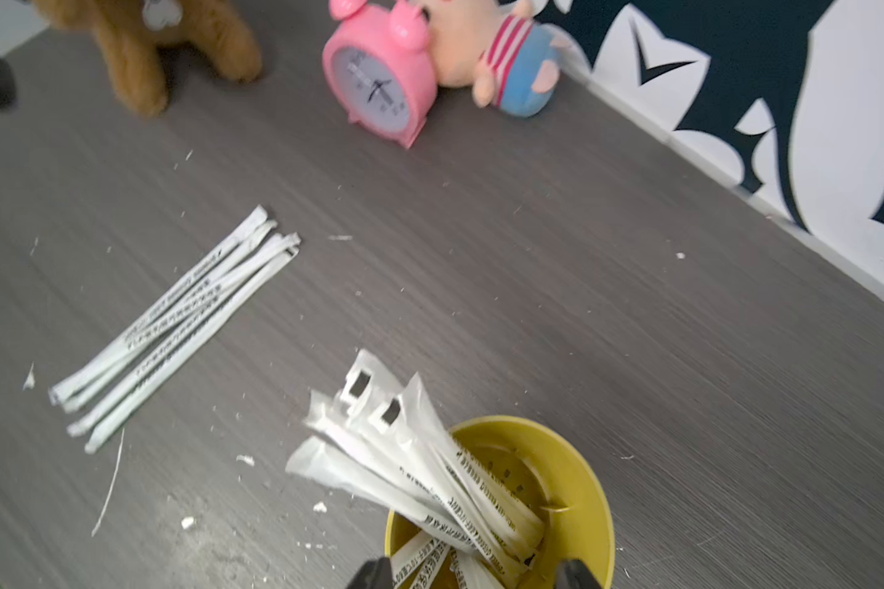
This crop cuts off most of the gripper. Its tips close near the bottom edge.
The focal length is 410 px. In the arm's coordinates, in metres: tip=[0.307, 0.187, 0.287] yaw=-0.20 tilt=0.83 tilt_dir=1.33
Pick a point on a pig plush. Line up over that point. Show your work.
Pig plush: at (492, 51)
Going straight down, the gripper lands at: (469, 540)
Error right in the image ≈ 0.015 m
Error up in the image ≈ 0.409 m
Image right, in the arm's axes = (cos(yaw), sin(yaw)) = (cos(-0.20), sin(-0.20)) = (0.980, -0.199)
Image up, in the arm's axes = (-sin(yaw), cos(yaw)) = (0.199, 0.980)
Move = error right × image right + error up × image up = 0.015 × (0.980, -0.199) + 0.409 × (0.199, 0.980) = (0.096, 0.398) m
New position = tip + move = (0.307, 0.187) + (0.096, 0.398) = (0.403, 0.585) m
Length of the move = √(0.096² + 0.398²) = 0.409 m
Already lined up (within 0.02 m)? 0.409 ≥ 0.02, so no
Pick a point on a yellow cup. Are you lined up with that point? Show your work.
Yellow cup: at (583, 525)
Going straight down, the gripper lands at: (469, 540)
Error right in the image ≈ 0.065 m
Error up in the image ≈ 0.006 m
Image right, in the arm's axes = (cos(yaw), sin(yaw)) = (cos(-0.20), sin(-0.20)) = (0.980, -0.199)
Image up, in the arm's axes = (-sin(yaw), cos(yaw)) = (0.199, 0.980)
Move = error right × image right + error up × image up = 0.065 × (0.980, -0.199) + 0.006 × (0.199, 0.980) = (0.065, -0.007) m
New position = tip + move = (0.307, 0.187) + (0.065, -0.007) = (0.372, 0.180) m
Length of the move = √(0.065² + (-0.007)²) = 0.065 m
Lined up (within 0.02 m)? 0.065 ≥ 0.02, so no
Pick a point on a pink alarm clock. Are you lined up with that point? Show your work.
Pink alarm clock: at (377, 61)
Going straight down, the gripper lands at: (469, 540)
Error right in the image ≈ -0.090 m
Error up in the image ≈ 0.369 m
Image right, in the arm's axes = (cos(yaw), sin(yaw)) = (cos(-0.20), sin(-0.20)) = (0.980, -0.199)
Image up, in the arm's axes = (-sin(yaw), cos(yaw)) = (0.199, 0.980)
Move = error right × image right + error up × image up = -0.090 × (0.980, -0.199) + 0.369 × (0.199, 0.980) = (-0.015, 0.380) m
New position = tip + move = (0.307, 0.187) + (-0.015, 0.380) = (0.292, 0.567) m
Length of the move = √((-0.015)² + 0.380²) = 0.380 m
Lined up (within 0.02 m)? 0.380 ≥ 0.02, so no
